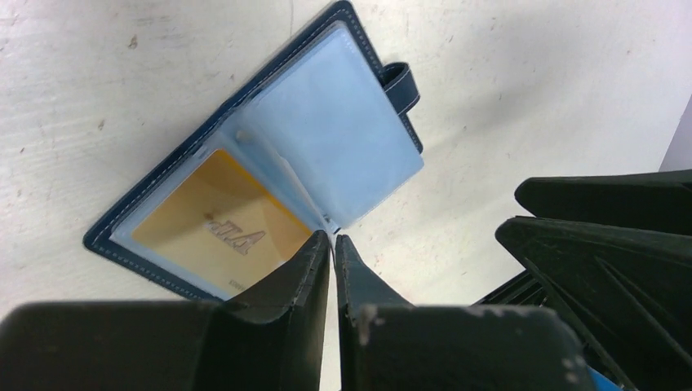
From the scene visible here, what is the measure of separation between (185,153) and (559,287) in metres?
0.17

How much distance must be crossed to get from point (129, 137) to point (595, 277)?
19.3 cm

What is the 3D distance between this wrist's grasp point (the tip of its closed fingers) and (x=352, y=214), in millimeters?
58

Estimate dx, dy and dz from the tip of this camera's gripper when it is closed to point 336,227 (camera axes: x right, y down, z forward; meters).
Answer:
(0.001, -0.001, 0.059)

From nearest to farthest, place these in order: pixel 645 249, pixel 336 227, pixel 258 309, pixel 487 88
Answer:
pixel 258 309, pixel 645 249, pixel 336 227, pixel 487 88

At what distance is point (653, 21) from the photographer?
1.088 ft

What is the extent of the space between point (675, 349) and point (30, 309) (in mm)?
180

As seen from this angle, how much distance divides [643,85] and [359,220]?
37.3 centimetres

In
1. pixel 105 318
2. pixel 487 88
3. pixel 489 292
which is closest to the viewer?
pixel 105 318

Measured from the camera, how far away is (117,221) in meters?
0.15

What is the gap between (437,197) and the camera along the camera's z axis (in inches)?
10.52

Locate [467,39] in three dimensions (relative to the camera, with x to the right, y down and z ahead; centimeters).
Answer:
(7.7, -10.0, 21.8)

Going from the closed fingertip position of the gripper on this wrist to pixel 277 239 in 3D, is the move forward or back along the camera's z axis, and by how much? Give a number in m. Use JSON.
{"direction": "forward", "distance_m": 0.043}

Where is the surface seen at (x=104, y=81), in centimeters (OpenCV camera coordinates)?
(-9.0, -4.5, 13.1)

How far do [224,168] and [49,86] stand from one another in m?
0.07

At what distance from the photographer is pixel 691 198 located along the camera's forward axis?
143 mm

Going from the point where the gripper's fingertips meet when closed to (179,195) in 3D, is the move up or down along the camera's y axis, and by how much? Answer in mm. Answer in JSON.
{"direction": "up", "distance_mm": 19}

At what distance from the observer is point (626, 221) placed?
0.16 m

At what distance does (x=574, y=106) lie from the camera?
320 millimetres

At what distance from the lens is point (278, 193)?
7.18 inches

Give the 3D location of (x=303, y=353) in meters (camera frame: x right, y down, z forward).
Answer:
(-0.010, 0.038, 0.086)

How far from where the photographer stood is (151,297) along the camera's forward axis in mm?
177

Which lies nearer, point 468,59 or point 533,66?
point 468,59

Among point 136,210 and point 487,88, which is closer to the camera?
point 136,210

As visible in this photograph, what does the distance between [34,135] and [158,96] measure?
44 mm

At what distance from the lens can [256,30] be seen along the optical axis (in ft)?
0.50

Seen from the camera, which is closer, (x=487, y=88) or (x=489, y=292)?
(x=487, y=88)
